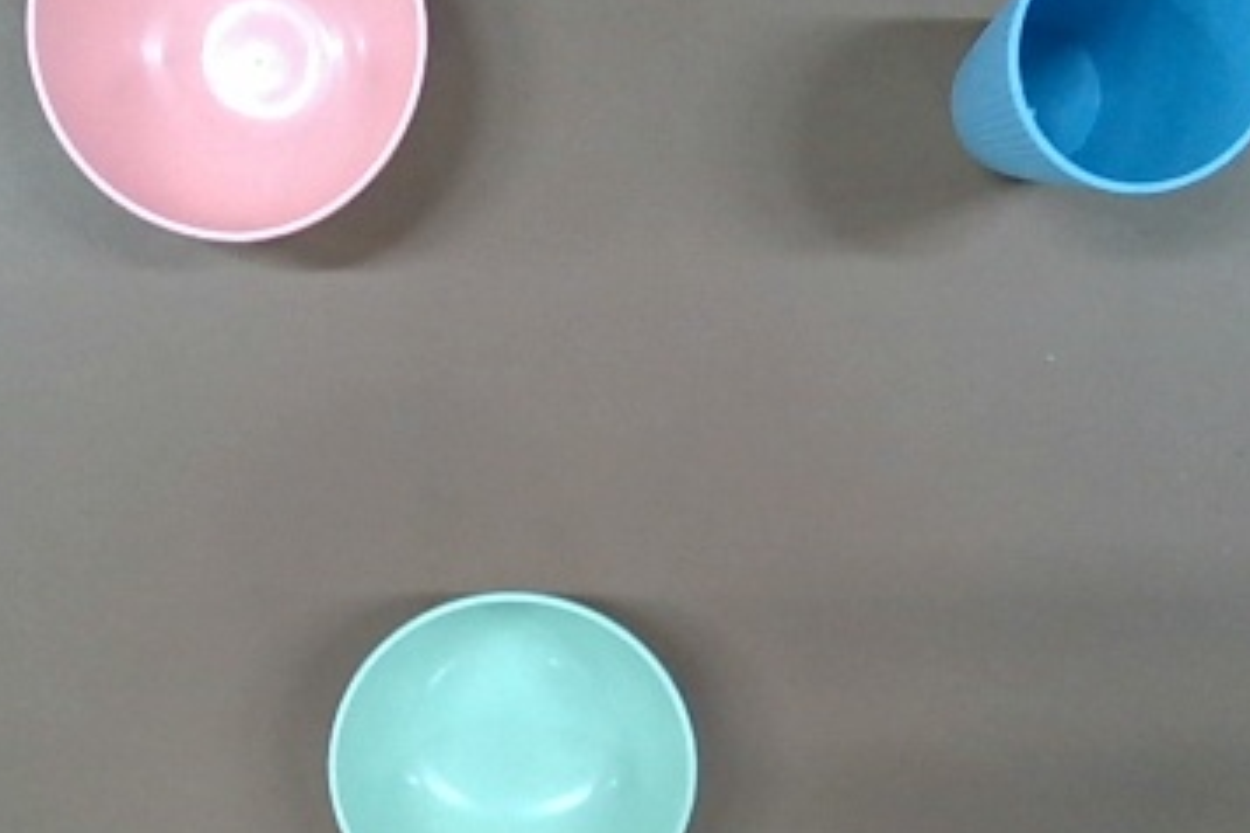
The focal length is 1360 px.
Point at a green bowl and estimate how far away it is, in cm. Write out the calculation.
Location: (516, 754)
Endpoints: (330, 766), (695, 766)
Span in pixels = 695 - 330 = 365 px
True span ~ 13.8 cm
Distance = focal length * true span / span in pixels = 1360 * 13.8 / 365 = 51.4 cm
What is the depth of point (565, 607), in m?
0.508
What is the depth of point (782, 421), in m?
0.525
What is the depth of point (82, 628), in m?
0.548
